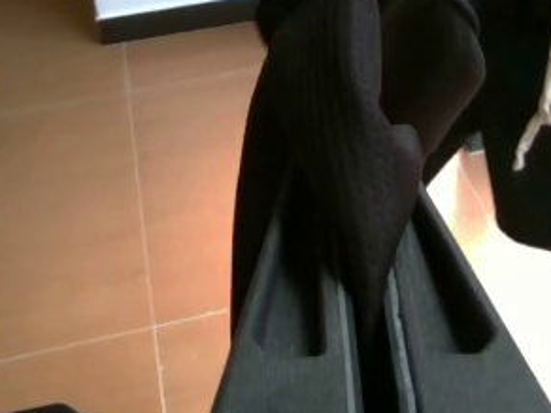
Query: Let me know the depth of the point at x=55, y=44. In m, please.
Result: 1.96 m
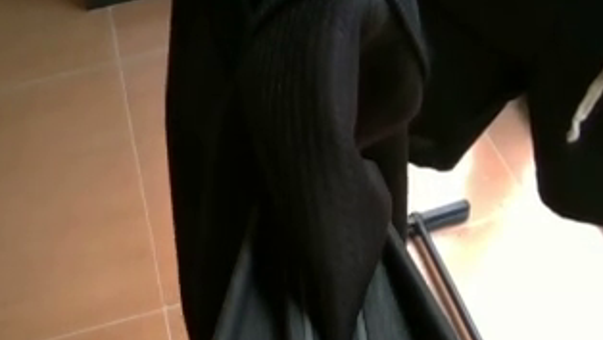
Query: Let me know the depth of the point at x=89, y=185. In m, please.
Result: 1.44 m
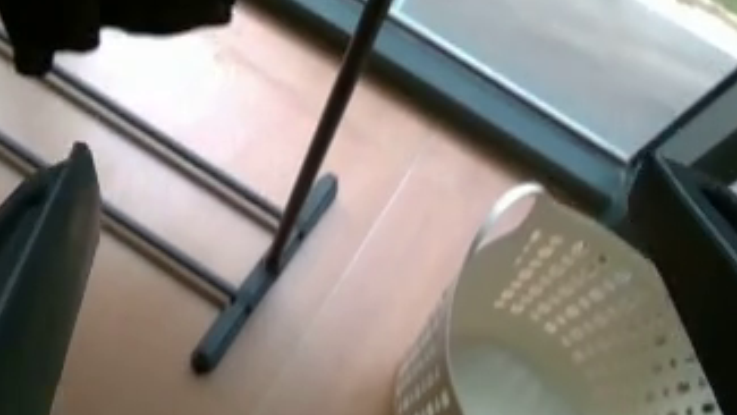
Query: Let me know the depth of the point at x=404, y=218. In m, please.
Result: 1.30 m
